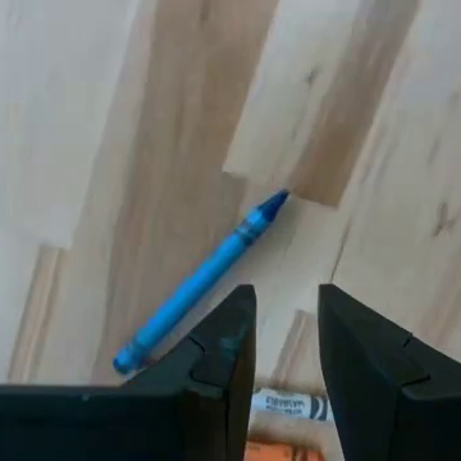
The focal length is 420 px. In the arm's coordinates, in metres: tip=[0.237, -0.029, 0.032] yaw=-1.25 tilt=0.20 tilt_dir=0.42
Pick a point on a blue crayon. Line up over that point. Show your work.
Blue crayon: pixel (240, 241)
Where the gripper would land: (282, 267)
Gap right in the image: about -0.015 m
Gap up in the image: about 0.011 m
Image right, in the arm's axes = (cos(yaw), sin(yaw)) = (cos(-1.25), sin(-1.25)) = (0.315, -0.949)
Image up, in the arm's axes = (-sin(yaw), cos(yaw)) = (0.949, 0.315)
Move = gap right * image right + gap up * image up = -0.015 * (0.315, -0.949) + 0.011 * (0.949, 0.315) = (0.006, 0.018) m
Target = tip + move = (0.237, -0.029) + (0.006, 0.018) = (0.243, -0.011) m
Length of the move = sqrt(0.006^2 + 0.018^2) = 0.019 m
Lined up before the move (within 0.02 m)? 0.019 < 0.02, so yes
